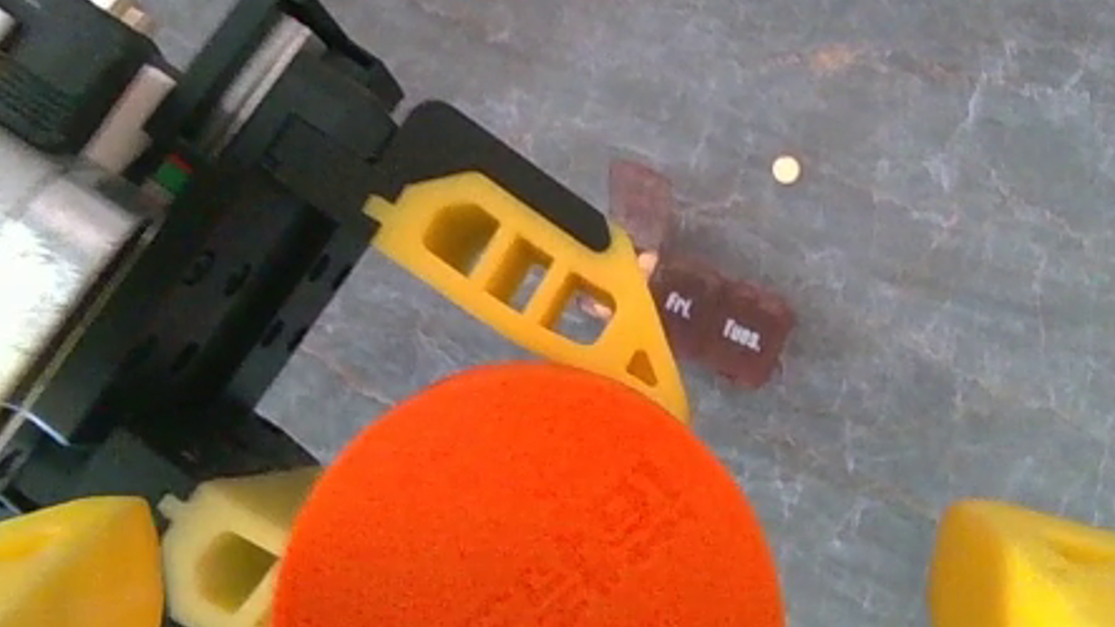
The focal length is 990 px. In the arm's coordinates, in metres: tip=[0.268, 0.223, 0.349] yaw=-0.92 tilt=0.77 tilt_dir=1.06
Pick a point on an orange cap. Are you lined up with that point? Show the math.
Orange cap: at (529, 585)
Where the gripper would land if it went straight down: (547, 545)
Error right in the picture ~ 0.000 m
Error up in the picture ~ -0.003 m
Picture right, in the arm's axes = (cos(yaw), sin(yaw)) = (cos(-0.92), sin(-0.92)) = (0.606, -0.796)
Picture up, in the arm's axes = (-sin(yaw), cos(yaw)) = (0.796, 0.606)
Move = error right * picture right + error up * picture up = 0.000 * (0.606, -0.796) + (-0.003) * (0.796, 0.606) = (-0.002, -0.002) m
Goal = tip + move = (0.268, 0.223) + (-0.002, -0.002) = (0.266, 0.221) m
Distance to move = sqrt((-0.002)**2 + (-0.002)**2) = 0.003 m
Lined up (within 0.02 m)? 0.003 < 0.02, so yes
